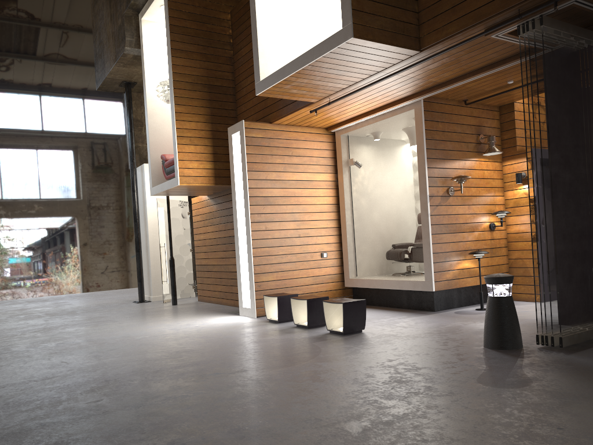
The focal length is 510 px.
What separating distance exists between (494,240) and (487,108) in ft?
6.71

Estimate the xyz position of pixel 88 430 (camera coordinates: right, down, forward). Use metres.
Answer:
(-1.31, 1.15, 3.24)

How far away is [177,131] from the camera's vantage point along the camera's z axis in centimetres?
861

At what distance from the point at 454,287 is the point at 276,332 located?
109 inches

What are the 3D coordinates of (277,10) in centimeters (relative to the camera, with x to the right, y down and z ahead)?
(-25, -311, 671)

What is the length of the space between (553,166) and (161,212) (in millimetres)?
8553

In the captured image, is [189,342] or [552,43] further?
[189,342]

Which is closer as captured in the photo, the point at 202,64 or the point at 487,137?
the point at 487,137

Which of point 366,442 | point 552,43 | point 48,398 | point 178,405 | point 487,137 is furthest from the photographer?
point 487,137

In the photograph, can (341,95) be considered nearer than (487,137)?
Yes

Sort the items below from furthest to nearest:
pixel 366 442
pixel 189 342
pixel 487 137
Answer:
pixel 487 137 → pixel 189 342 → pixel 366 442

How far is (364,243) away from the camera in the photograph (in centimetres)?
896

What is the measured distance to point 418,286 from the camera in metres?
7.40

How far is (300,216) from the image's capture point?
8.48m

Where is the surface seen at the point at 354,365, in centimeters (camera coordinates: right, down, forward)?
(51, 103, 450)

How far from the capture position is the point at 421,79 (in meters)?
6.42

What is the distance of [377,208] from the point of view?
30.0 ft

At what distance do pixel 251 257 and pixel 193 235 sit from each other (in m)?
5.65

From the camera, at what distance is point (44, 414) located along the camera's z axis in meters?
3.65

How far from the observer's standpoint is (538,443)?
8.56 ft

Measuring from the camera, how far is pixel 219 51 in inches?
357

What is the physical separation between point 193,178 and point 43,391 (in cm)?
505

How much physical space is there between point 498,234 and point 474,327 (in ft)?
8.40
